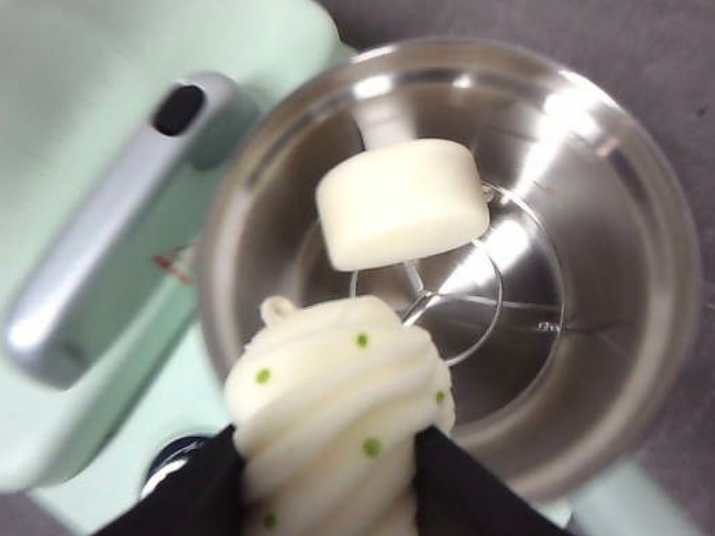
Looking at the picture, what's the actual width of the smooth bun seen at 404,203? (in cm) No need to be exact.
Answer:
About 4 cm, judging by the image.
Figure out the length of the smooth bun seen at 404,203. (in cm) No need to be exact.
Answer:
Around 6 cm, longest side.
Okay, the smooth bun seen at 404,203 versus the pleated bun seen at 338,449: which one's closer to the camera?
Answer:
I'd say the pleated bun.
